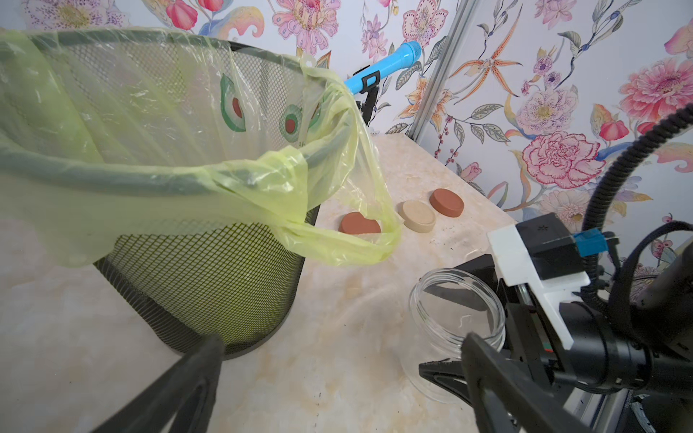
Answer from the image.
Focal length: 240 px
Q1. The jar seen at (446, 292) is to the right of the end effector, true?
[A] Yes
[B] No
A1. A

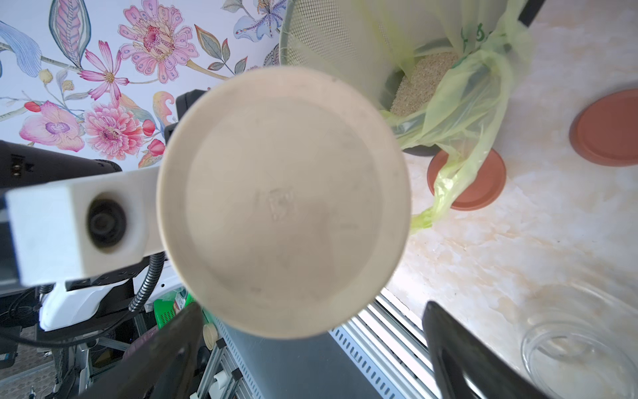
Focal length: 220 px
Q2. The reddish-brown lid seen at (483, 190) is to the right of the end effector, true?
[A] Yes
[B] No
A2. A

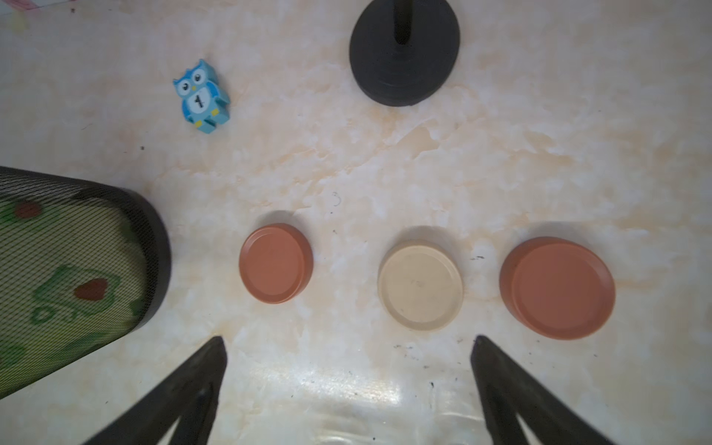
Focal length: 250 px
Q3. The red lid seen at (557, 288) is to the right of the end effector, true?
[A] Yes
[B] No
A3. A

